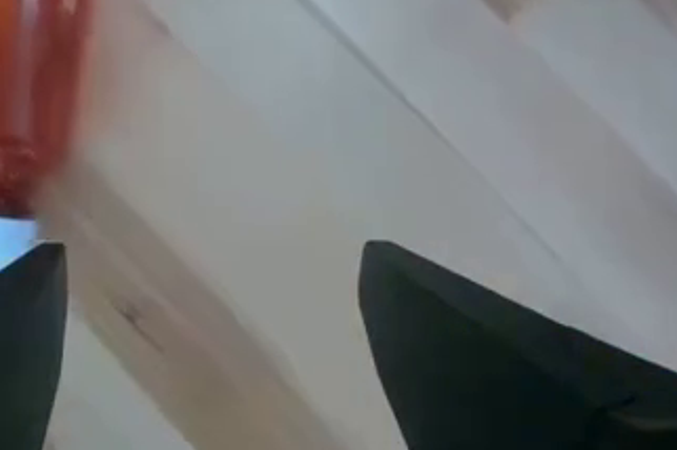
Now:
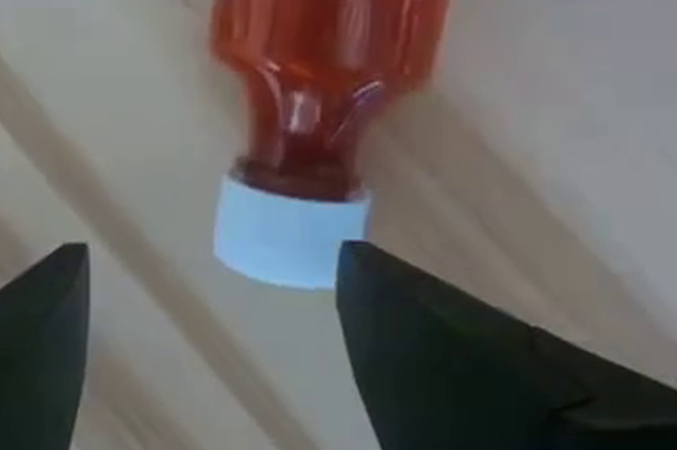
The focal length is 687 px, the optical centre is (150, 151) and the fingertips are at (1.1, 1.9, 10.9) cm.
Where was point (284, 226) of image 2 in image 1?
out of view
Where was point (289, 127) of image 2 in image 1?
out of view
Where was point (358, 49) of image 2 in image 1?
[24, 126]
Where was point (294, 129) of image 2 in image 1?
out of view
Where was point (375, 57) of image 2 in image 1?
[34, 132]
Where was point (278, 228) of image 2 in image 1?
out of view
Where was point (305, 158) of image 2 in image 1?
out of view
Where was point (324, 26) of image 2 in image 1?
[4, 111]
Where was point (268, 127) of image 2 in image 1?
out of view
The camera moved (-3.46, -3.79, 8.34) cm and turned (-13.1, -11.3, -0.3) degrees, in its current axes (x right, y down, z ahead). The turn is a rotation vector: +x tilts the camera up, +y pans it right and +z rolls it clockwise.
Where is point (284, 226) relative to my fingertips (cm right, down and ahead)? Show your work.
Same point in image 1: out of view, so can't triangulate
Estimated depth ≈ 13.0 cm
Right of the camera = (x - centre x) · depth / focal length = (284 - 150) · 13.0 / 687 = 2.5 cm
Down from the camera = (y - centre y) · depth / focal length = (226 - 151) · 13.0 / 687 = 1.4 cm
From the fingertips = (right, down, depth) - fingertips = (2.5, 1.4, 13.0) - (1.1, 1.9, 10.9) = (1.4, -0.5, 2.1) cm
Is that point where the fingertips would close? no
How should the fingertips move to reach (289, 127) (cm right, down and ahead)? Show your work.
Same point in image 1: out of view, so can't triangulate
Estimated depth ≈ 13.0 cm
Right of the camera = (x - centre x) · depth / focal length = (289 - 150) · 13.0 / 687 = 2.6 cm
Down from the camera = (y - centre y) · depth / focal length = (127 - 151) · 13.0 / 687 = -0.5 cm
From the fingertips = (right, down, depth) - fingertips = (2.6, -0.5, 13.0) - (1.1, 1.9, 10.9) = (1.5, -2.4, 2.1) cm
Is that point where the fingertips would close? no
